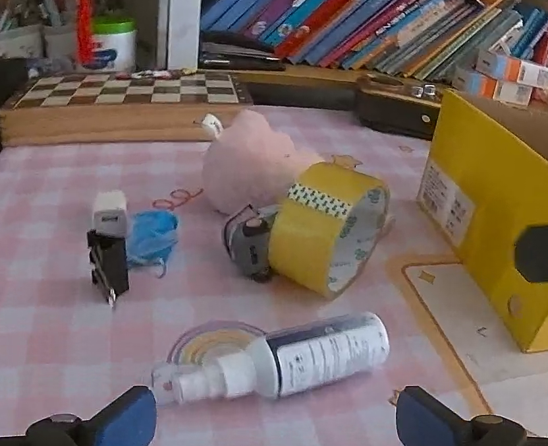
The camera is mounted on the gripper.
[request] Between the spot at pixel <475, 68> and the spot at pixel <223, 159>, which is nearer the lens? Answer in a sentence.
[reply] Comparing the spot at pixel <223, 159> with the spot at pixel <475, 68>, the nearer to the camera is the spot at pixel <223, 159>.
[request] Between the spot at pixel <132, 26> and the spot at pixel <155, 232>, which is nearer the lens? Answer in a sentence.
[reply] Comparing the spot at pixel <155, 232> with the spot at pixel <132, 26>, the nearer to the camera is the spot at pixel <155, 232>.
[request] Between the spot at pixel <460, 138> and the spot at pixel <178, 416>, which is nearer the lens? Answer in a sentence.
[reply] Comparing the spot at pixel <178, 416> with the spot at pixel <460, 138>, the nearer to the camera is the spot at pixel <178, 416>.
[request] How far away from the viewer does the spot at pixel <341, 135> sit? Answer in a sentence.
[reply] The distance between the lens and the spot at pixel <341, 135> is 619 millimetres.
